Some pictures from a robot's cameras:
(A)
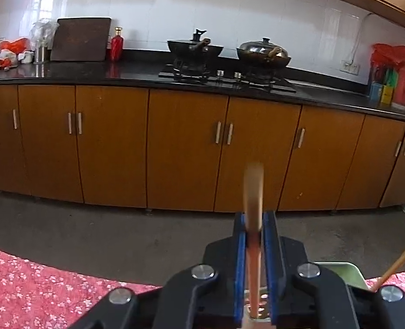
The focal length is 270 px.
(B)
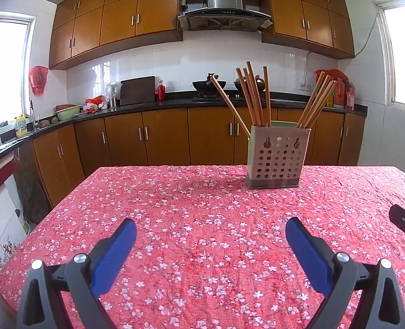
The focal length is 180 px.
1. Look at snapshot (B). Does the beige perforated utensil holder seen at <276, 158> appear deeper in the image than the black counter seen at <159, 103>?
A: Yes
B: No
B
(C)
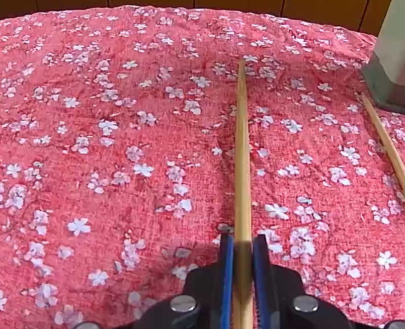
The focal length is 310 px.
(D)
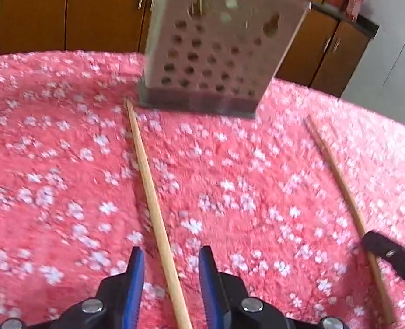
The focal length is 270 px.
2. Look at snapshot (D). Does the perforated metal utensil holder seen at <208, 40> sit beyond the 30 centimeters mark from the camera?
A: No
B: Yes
A
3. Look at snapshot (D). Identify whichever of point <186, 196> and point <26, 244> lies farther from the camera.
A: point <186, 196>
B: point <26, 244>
A
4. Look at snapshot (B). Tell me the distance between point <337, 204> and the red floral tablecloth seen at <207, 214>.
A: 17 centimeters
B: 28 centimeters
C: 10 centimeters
B
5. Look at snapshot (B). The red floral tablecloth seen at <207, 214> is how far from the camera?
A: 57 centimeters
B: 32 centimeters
B
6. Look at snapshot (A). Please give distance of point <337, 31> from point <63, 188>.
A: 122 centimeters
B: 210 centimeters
B
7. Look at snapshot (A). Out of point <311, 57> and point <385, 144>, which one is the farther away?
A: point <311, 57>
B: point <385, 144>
A
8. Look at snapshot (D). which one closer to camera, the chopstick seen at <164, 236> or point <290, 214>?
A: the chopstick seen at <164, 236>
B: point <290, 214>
A
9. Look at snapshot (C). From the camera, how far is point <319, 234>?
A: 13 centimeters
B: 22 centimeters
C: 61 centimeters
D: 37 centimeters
A
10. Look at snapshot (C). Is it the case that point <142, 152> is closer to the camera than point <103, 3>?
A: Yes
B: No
A
